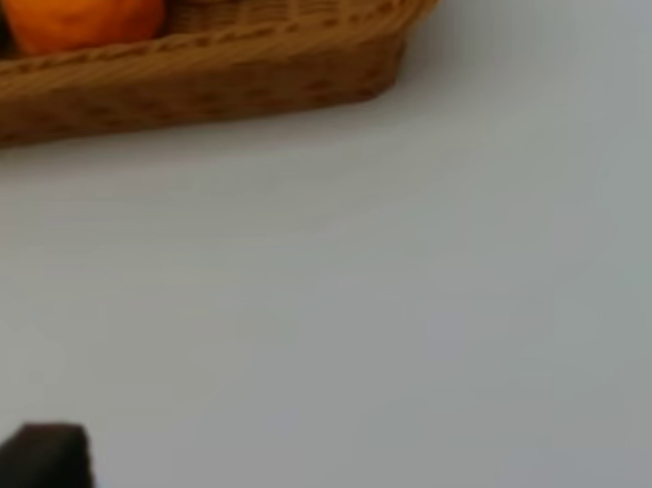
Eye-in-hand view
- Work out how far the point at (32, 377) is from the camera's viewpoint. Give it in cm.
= 47.6
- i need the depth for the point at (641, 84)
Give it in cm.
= 51.7
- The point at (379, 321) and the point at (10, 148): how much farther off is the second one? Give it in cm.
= 10.1
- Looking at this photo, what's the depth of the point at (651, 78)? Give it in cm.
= 51.7
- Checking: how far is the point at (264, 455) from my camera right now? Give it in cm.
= 43.3
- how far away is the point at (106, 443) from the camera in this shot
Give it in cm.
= 45.0
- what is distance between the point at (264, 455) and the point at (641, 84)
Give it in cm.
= 23.1
